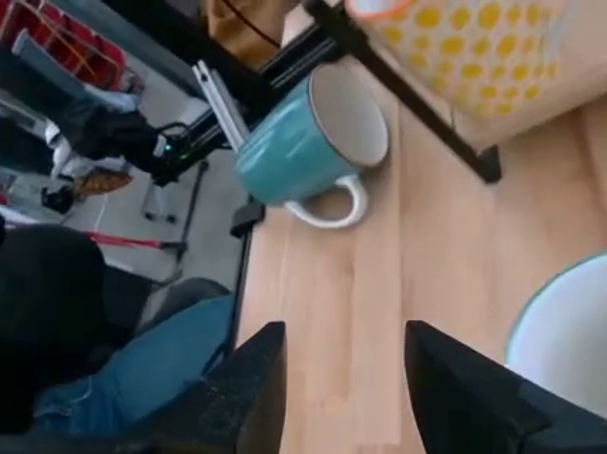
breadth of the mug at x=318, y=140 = 0.130m
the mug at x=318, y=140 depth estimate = 0.358m
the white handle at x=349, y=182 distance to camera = 0.385m
